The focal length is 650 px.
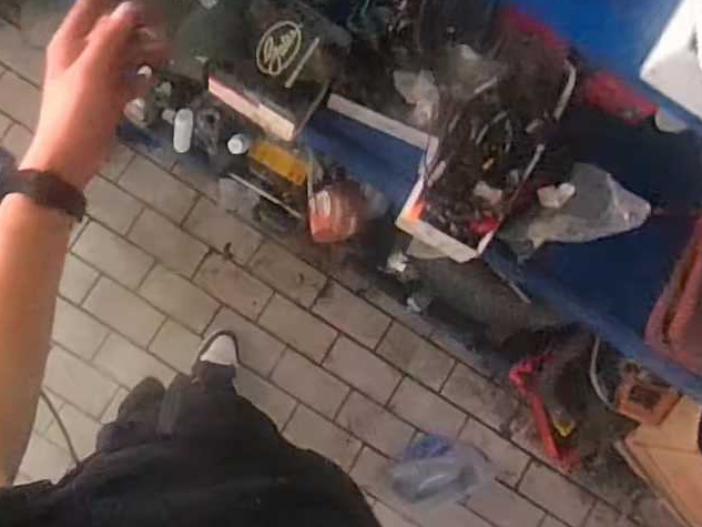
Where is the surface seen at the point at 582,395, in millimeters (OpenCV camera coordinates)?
(511, 304, 1560)

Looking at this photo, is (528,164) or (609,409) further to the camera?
(609,409)

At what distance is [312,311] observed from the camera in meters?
1.70

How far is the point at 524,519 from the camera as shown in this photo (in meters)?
1.77

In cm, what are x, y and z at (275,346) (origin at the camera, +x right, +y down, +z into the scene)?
(-20.5, 21.9, 166.3)

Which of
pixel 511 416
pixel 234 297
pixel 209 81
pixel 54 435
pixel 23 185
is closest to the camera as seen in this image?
pixel 23 185

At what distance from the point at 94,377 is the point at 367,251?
2.525 feet

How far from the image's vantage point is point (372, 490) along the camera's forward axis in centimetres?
169.9

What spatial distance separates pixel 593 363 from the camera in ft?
4.85

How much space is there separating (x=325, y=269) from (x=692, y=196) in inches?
33.34

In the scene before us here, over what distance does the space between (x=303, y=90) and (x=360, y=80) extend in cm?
13.3

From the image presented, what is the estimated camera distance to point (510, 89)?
1.03m

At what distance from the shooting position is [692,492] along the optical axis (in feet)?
5.06

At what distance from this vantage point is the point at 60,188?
0.48 metres

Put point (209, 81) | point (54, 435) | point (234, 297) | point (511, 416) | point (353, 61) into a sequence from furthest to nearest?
point (511, 416), point (234, 297), point (54, 435), point (353, 61), point (209, 81)

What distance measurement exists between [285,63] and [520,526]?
1.40 metres

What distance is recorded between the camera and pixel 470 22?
1.07m

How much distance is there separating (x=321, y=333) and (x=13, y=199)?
1.28m

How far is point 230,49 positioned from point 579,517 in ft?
5.15

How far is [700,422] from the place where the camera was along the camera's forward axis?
4.811 ft

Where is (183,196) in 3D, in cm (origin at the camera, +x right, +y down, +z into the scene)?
(-44.5, -17.3, 165.0)

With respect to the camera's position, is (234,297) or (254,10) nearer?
(254,10)

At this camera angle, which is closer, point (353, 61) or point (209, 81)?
point (209, 81)
